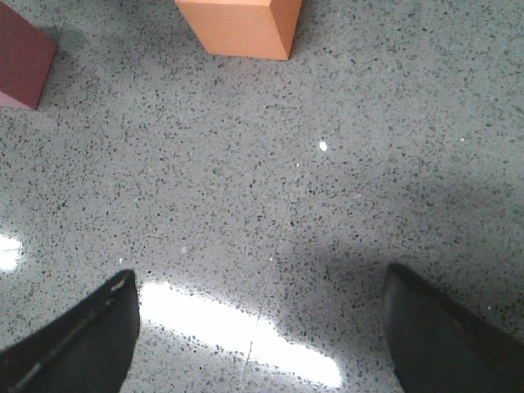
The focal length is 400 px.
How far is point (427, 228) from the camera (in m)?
0.24
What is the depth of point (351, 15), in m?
0.28
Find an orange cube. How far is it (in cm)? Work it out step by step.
Position in the image: (232, 28)
Opposite edges: (193, 29), (295, 29)
Span in pixels = 295 − 193 = 102 px
Physical span ≈ 7.0 cm
Distance from the camera = focal length × physical span / span in pixels = 400 × 7.0 / 102 = 27.5 cm
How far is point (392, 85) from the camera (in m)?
0.27
